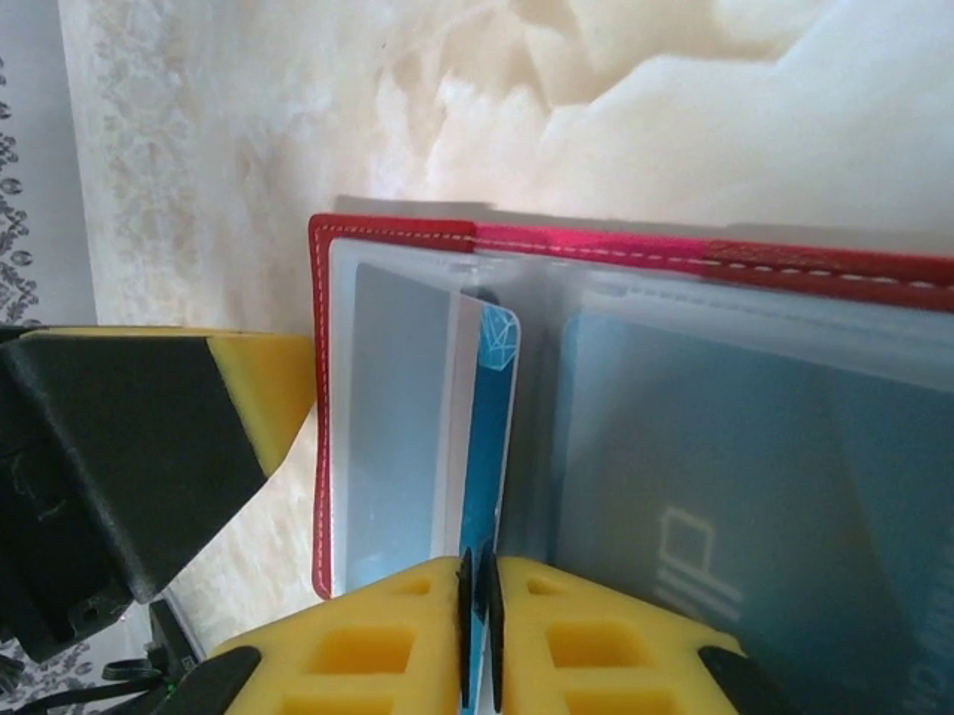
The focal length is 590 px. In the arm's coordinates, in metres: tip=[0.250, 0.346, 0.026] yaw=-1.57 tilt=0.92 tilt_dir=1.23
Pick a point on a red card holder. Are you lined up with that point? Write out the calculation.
Red card holder: at (671, 261)
Going straight down, the gripper lands at: (543, 557)
Error right in the picture ~ 0.022 m
Error up in the picture ~ 0.050 m
Picture right, in the arm's axes = (cos(yaw), sin(yaw)) = (cos(-1.57), sin(-1.57)) = (0.001, -1.000)
Picture up, in the arm's axes = (-sin(yaw), cos(yaw)) = (1.000, 0.001)
Move = error right * picture right + error up * picture up = 0.022 * (0.001, -1.000) + 0.050 * (1.000, 0.001) = (0.050, -0.022) m
New position = tip + move = (0.250, 0.346) + (0.050, -0.022) = (0.300, 0.324) m
Distance to move = sqrt(0.050**2 + (-0.022)**2) = 0.055 m
Lined up (within 0.02 m)? 0.055 >= 0.02, so no
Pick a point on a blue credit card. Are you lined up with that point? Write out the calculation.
Blue credit card: at (489, 388)
Going straight down, the gripper lands at: (543, 557)
Error right in the picture ~ -0.004 m
Error up in the picture ~ 0.030 m
Picture right, in the arm's axes = (cos(yaw), sin(yaw)) = (cos(-1.57), sin(-1.57)) = (0.001, -1.000)
Picture up, in the arm's axes = (-sin(yaw), cos(yaw)) = (1.000, 0.001)
Move = error right * picture right + error up * picture up = -0.004 * (0.001, -1.000) + 0.030 * (1.000, 0.001) = (0.030, 0.004) m
New position = tip + move = (0.250, 0.346) + (0.030, 0.004) = (0.280, 0.350) m
Distance to move = sqrt(0.030**2 + 0.004**2) = 0.030 m
Lined up (within 0.02 m)? 0.030 >= 0.02, so no
